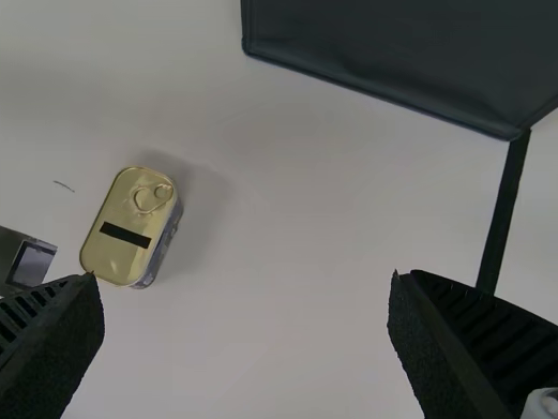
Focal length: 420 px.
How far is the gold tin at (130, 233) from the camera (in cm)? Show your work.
Physical span: about 10.0 cm
Edge pixels: (109, 282), (158, 172)
Apparent span = sqrt((158 - 109)^2 + (282 - 172)^2) = 120 px
Distance = focal length * physical span / apparent span = 420 * 10.0 / 120 = 35.0 cm
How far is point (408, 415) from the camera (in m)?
0.37
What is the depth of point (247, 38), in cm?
41.4
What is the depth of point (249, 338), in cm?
38.0
